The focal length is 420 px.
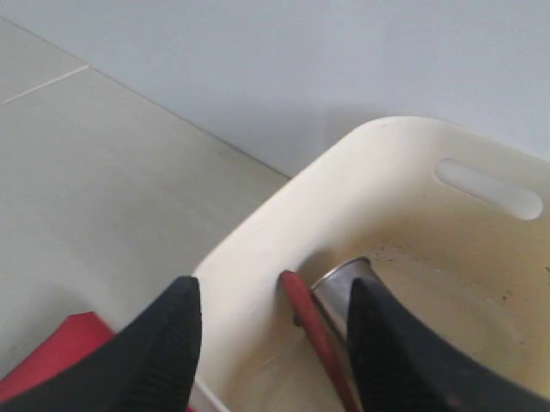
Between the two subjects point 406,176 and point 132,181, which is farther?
point 132,181

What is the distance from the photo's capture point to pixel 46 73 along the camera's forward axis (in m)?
0.69

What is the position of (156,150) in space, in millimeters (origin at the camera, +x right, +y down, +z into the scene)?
(-147, -49, 537)

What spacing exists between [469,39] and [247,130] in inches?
10.76

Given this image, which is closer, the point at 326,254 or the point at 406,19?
the point at 406,19

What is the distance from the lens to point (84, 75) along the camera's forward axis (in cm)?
67.9

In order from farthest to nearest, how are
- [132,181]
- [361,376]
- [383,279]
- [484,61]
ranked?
[132,181]
[383,279]
[484,61]
[361,376]

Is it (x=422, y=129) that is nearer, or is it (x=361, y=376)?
(x=361, y=376)

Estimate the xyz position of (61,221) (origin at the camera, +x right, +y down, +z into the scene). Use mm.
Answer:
(-226, 35, 456)

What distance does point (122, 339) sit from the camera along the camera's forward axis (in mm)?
83

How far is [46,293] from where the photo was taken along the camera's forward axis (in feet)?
1.29

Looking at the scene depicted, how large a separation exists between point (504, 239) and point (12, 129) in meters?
0.60

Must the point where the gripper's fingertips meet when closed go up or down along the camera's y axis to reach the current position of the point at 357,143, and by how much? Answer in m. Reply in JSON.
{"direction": "up", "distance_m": 0.068}

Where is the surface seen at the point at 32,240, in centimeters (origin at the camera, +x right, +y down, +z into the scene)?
(-24.7, 5.3, 43.8)

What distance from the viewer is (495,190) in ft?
1.03

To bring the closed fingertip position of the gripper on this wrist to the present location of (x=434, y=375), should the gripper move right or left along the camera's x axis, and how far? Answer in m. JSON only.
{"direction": "right", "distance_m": 0.025}

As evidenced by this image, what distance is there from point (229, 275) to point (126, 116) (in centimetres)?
41.8

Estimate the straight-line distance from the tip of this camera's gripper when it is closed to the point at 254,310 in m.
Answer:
0.18

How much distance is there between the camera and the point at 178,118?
58.9 centimetres

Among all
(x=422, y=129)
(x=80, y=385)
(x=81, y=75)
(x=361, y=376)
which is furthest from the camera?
(x=81, y=75)

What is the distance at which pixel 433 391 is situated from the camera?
0.216ft

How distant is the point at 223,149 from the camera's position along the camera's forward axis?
0.53m

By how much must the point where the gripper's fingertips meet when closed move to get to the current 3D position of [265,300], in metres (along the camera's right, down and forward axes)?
(-0.007, 0.046, 0.183)

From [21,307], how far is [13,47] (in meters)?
0.57

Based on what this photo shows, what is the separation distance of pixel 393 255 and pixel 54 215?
1.169 feet

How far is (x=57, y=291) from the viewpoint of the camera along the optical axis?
0.40 meters

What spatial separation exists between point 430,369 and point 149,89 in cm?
59.0
